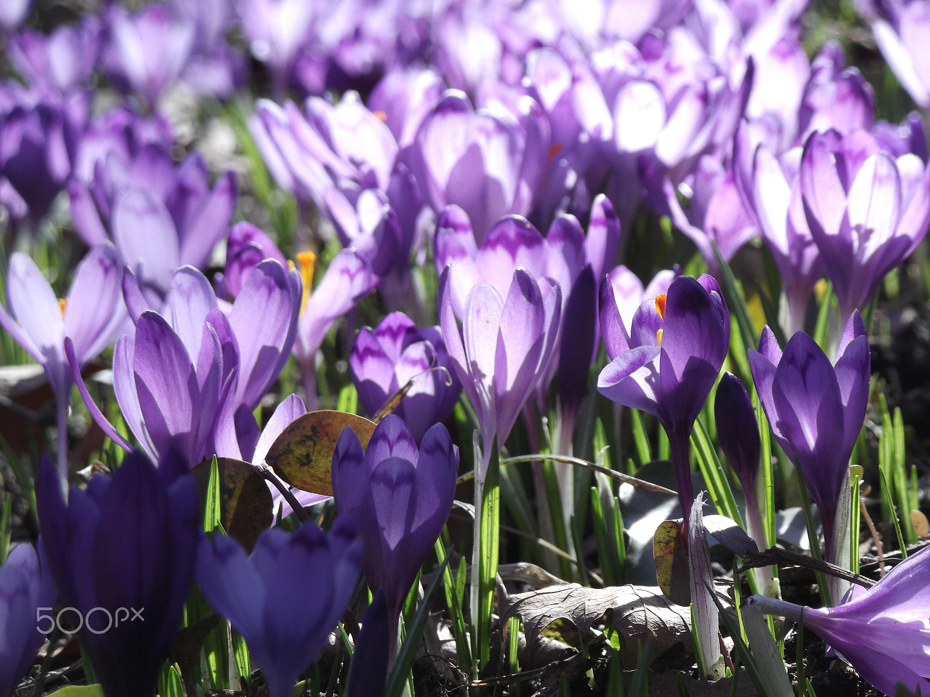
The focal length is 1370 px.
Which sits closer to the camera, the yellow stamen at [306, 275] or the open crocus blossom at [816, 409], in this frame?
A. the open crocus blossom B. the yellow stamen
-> A
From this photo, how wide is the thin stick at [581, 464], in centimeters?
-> 0.2cm.
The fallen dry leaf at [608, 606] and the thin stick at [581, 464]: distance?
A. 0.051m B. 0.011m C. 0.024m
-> A
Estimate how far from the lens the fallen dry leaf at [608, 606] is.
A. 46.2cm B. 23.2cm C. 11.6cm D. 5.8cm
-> A
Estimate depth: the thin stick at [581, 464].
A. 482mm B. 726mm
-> A
